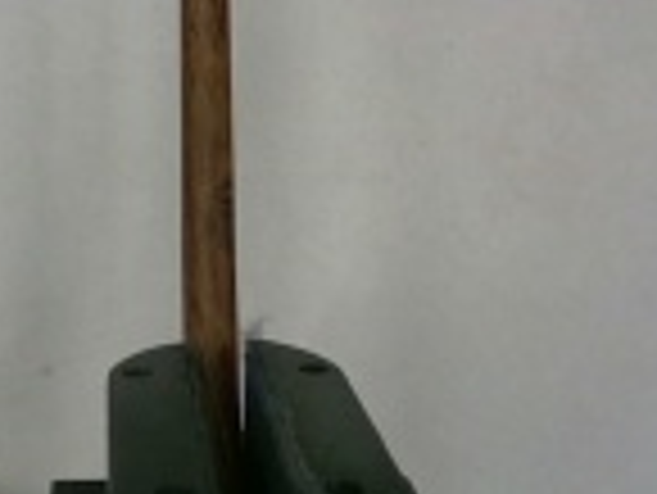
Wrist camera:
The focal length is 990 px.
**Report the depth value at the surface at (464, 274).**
Roughly 14.9 cm.

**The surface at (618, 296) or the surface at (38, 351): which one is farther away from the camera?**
The surface at (618, 296).

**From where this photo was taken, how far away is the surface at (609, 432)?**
Roughly 14.9 cm.

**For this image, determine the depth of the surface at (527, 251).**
Roughly 15.2 cm.

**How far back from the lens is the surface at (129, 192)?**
Roughly 13.9 cm.

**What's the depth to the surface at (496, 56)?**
Roughly 15.9 cm.

